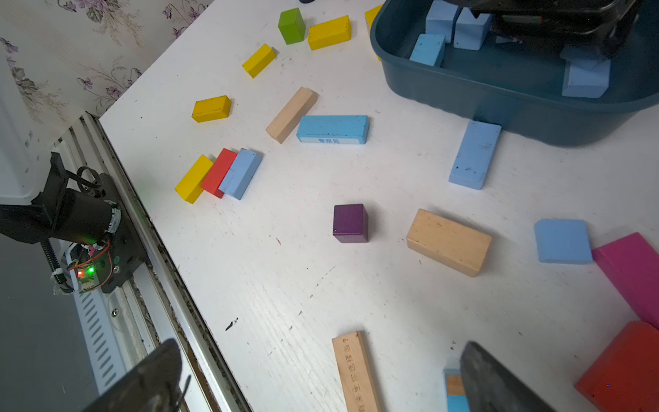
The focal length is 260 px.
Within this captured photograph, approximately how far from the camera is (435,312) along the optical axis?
23.3 centimetres

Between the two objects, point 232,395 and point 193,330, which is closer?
point 232,395

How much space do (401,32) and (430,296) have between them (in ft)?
0.935

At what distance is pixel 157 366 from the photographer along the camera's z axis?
0.252 ft

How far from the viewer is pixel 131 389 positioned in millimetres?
66

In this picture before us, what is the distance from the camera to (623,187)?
0.744ft

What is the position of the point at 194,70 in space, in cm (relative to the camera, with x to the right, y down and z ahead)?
(-24.6, -23.0, 47.5)

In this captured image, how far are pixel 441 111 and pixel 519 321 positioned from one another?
0.204 metres

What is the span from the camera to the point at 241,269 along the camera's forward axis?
30.4 cm

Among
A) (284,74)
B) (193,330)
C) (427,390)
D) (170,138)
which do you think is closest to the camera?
(427,390)

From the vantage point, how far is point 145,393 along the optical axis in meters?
0.070

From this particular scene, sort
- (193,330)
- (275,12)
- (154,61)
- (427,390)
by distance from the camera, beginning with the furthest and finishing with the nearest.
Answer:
(154,61) > (275,12) > (193,330) > (427,390)

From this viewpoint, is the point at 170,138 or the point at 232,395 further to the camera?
the point at 170,138

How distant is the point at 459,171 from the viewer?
25.7cm

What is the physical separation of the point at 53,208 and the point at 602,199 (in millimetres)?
547

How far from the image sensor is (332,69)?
14.65 inches

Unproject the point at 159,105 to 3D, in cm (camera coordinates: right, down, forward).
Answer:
(-30.8, -16.9, 46.8)

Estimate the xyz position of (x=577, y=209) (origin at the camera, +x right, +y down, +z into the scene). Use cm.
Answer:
(21.0, 0.3, 23.1)

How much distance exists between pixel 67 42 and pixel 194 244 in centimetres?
46.7

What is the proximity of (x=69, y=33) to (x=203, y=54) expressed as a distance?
0.241m

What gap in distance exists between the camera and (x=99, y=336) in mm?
324

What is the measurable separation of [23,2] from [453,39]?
0.662 meters

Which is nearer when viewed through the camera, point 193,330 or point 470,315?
point 470,315
